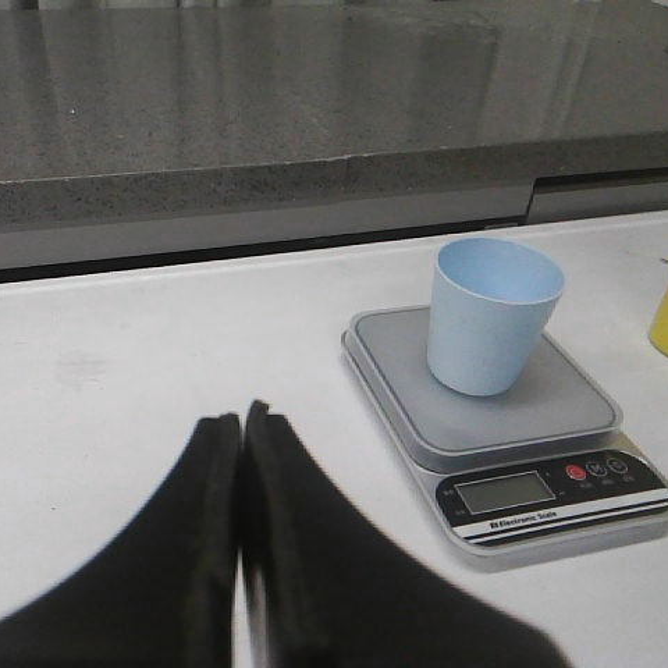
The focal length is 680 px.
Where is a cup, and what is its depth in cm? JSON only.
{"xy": [507, 313], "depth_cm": 39.0}
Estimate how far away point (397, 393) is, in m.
0.45
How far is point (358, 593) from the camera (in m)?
0.07
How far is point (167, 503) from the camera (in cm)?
8.9
